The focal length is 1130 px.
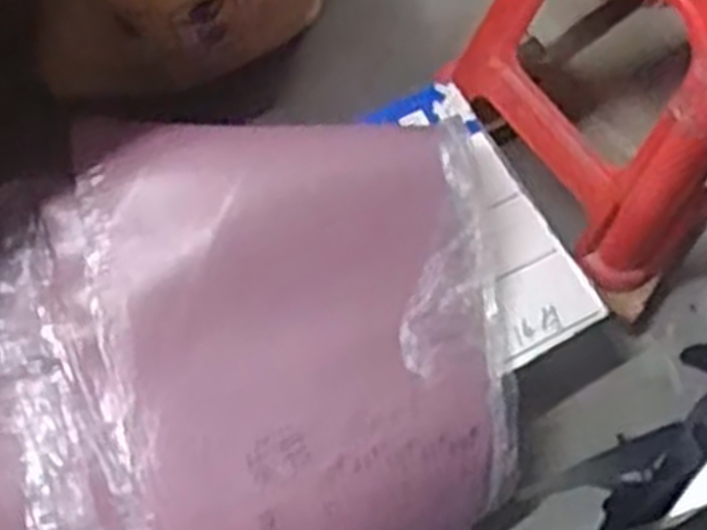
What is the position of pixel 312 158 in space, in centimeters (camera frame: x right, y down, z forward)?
(-4.7, -12.4, 130.8)

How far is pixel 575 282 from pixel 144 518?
22.88 inches

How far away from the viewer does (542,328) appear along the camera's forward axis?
1336mm

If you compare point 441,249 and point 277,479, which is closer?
point 277,479

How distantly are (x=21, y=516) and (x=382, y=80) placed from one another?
79.1 cm

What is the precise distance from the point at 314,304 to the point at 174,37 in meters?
0.38

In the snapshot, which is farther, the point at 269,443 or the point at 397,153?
the point at 397,153

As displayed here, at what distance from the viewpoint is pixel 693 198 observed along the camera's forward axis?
136.4cm

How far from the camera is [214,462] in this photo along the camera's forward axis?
117.2 cm

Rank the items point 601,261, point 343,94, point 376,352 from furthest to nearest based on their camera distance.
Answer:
1. point 343,94
2. point 601,261
3. point 376,352

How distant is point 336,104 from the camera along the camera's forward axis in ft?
5.34

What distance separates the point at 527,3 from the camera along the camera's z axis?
135.6 centimetres

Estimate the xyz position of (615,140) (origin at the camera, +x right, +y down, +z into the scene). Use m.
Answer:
(0.386, -0.183, 1.680)

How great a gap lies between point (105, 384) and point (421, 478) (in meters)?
0.35

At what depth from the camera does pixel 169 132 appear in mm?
1288

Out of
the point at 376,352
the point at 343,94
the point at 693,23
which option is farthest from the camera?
the point at 343,94

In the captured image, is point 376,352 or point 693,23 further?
point 376,352

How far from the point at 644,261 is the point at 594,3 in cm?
43.7

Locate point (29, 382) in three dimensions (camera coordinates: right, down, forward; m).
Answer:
(-0.344, 0.125, 1.192)

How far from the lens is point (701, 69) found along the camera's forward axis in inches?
45.81

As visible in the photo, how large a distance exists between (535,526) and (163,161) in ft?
2.01

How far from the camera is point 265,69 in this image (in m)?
1.60

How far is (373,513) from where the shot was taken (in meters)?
1.17
